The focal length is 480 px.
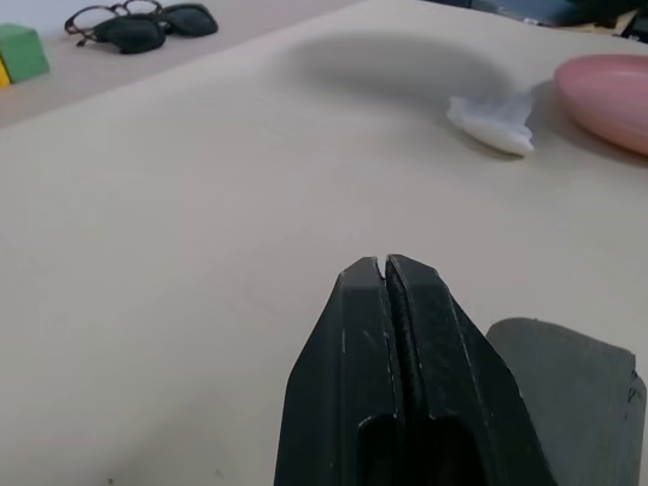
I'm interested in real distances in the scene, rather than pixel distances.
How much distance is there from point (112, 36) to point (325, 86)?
24.1 cm

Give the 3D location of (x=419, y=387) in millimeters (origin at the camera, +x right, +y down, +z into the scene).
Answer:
(12, 19, 62)

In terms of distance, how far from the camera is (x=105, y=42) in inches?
19.82

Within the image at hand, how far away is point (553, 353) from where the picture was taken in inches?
6.44

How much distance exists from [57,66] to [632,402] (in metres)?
0.533

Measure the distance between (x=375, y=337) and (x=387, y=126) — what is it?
1.044 feet

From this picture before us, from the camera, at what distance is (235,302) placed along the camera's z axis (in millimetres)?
224

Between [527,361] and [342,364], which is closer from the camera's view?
[342,364]

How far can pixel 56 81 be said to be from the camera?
44.0cm

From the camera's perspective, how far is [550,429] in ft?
0.463

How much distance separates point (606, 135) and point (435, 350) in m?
0.354

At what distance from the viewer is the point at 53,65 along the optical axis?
1.550 feet

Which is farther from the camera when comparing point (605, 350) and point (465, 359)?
point (605, 350)

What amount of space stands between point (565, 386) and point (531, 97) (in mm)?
314

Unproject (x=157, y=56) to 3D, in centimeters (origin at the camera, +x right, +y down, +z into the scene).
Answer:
(-17.3, -19.5, 49.4)

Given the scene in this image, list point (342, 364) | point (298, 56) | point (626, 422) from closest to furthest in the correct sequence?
point (342, 364), point (626, 422), point (298, 56)

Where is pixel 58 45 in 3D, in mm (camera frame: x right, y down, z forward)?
(-290, -217, 520)

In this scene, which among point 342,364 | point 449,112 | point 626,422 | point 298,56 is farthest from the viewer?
point 298,56

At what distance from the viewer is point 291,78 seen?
443mm

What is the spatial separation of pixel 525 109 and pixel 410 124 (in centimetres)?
9.5

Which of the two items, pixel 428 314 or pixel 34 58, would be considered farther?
pixel 34 58

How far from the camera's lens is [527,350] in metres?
0.166

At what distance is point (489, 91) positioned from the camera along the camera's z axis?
41.7 cm
